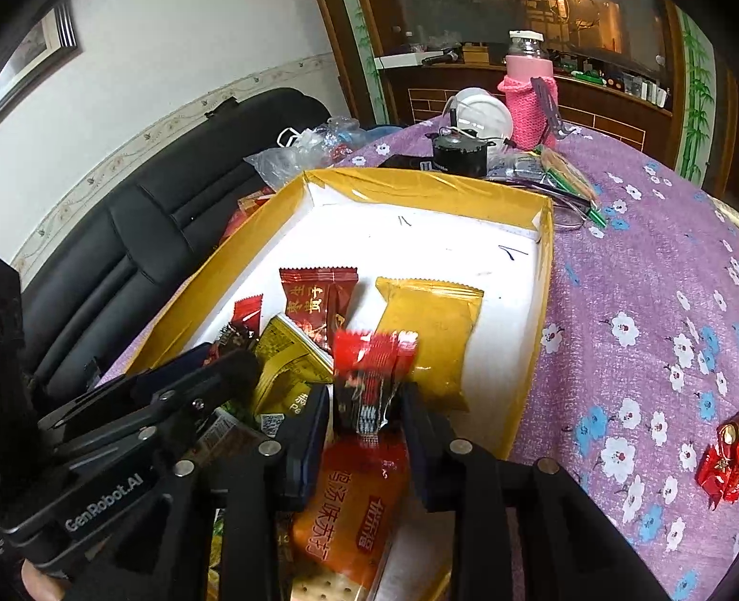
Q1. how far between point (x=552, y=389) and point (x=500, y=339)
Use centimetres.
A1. 4 cm

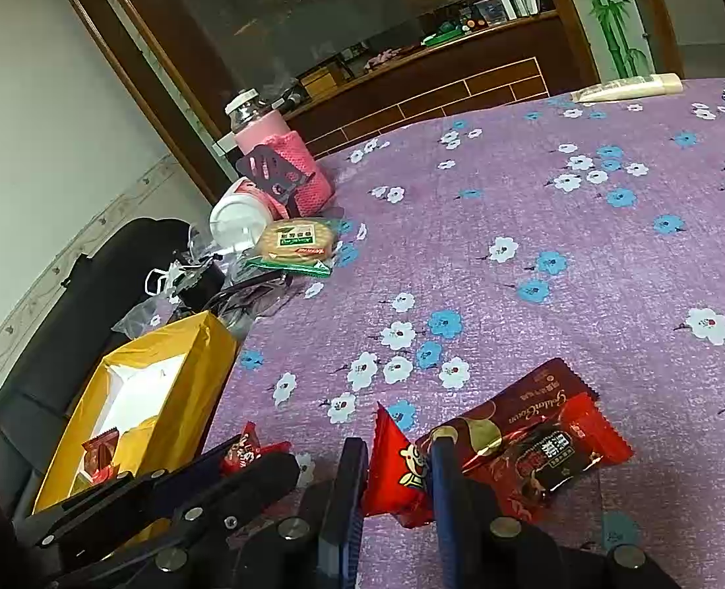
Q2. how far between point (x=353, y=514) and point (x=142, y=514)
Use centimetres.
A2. 11 cm

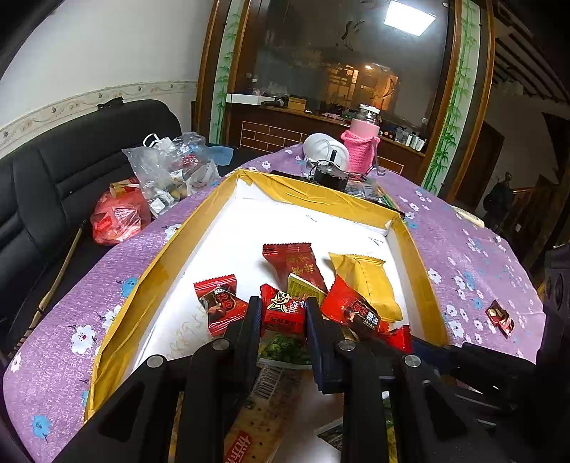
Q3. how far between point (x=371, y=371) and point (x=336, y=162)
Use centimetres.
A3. 42 cm

